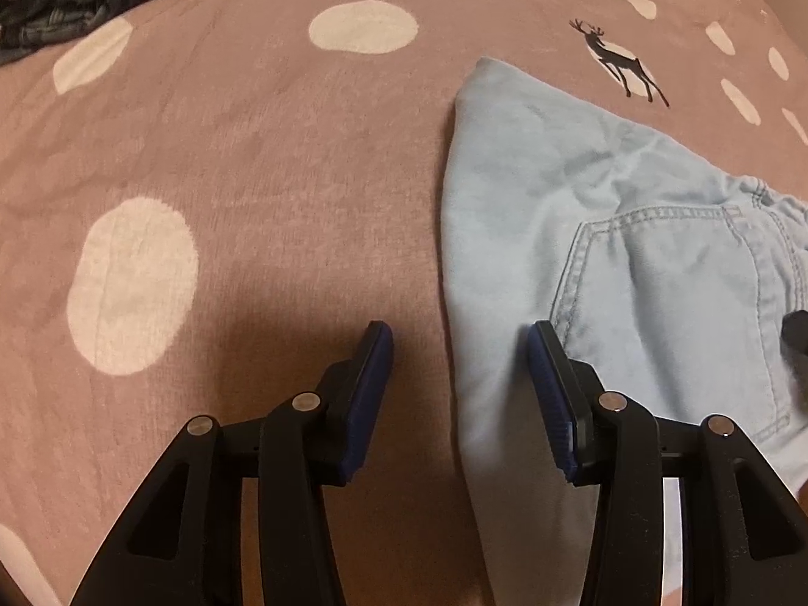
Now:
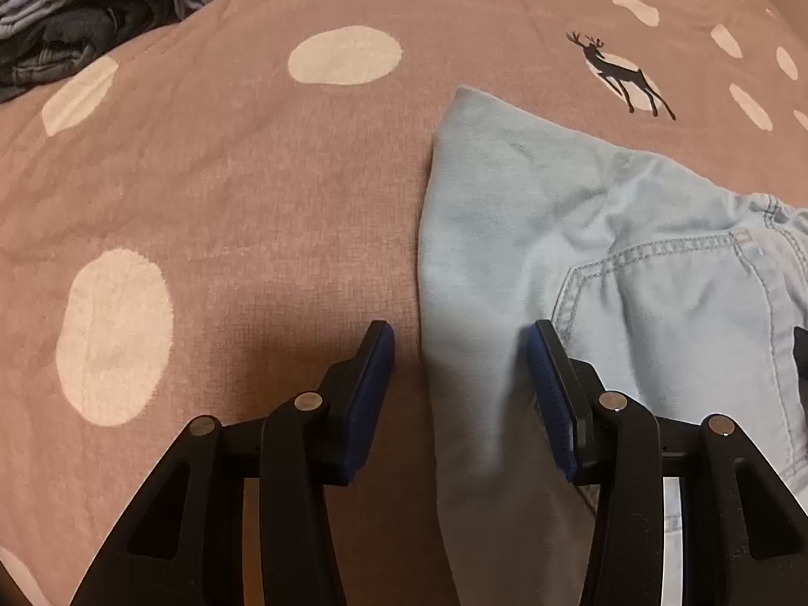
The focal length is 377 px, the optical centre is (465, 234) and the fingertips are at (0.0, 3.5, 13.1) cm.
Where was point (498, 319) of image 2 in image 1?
[513, 262]
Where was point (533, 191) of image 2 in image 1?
[547, 148]
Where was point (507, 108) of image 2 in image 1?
[524, 76]
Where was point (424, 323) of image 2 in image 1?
[445, 263]
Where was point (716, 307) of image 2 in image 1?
[711, 268]
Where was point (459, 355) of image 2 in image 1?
[479, 294]
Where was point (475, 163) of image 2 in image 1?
[497, 120]
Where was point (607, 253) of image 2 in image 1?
[614, 213]
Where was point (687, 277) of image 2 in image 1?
[686, 239]
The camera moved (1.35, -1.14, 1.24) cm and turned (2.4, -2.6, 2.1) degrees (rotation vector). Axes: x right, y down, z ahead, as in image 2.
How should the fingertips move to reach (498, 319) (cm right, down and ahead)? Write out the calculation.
In image 1: (513, 262)
Lens distortion: small
Corrected for the turn = (513, 262) rotated by (-2.4, 2.6, -2.1) degrees = (532, 276)
Disparity in y = 276 - 319 = -43 px
Pixels from centre = 276 - 234 = 42 px
Depth = (focal length · move down - pixels from centre · move ahead) / disparity = (377 · (-1.14) - 42 · 1.24) / (-43) = (-429.78 - 52.08) / (-43) = -481.86 / (-43) = 11.2 cm
Right of the camera = (x - centre x) · depth / focal length = (498 - 465) · 11.2 / 377 = 1.0 cm
Down from the camera = (y - centre y) · depth / focal length = (319 - 234) · 11.2 / 377 = 2.5 cm
From the fingertips = (right, down, depth) - fingertips = (1.0, 2.5, 11.2) - (0.0, 3.5, 13.1) = (1.0, -1.0, -1.9) cm
Would the fingertips close on that exact spot? maybe
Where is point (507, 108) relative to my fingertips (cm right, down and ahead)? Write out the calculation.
In image 1: (524, 76)
Lens distortion: too large to triangulate
Depth ≈ 13.1 cm
Right of the camera ≈ 1.5 cm
Down from the camera ≈ -4.6 cm
From the fingertips = (right, down, depth) - fingertips = (1.5, -4.6, 13.1) - (0.0, 3.5, 13.1) = (1.5, -8.1, 0.0) cm
Would the fingertips close on that exact spot? no
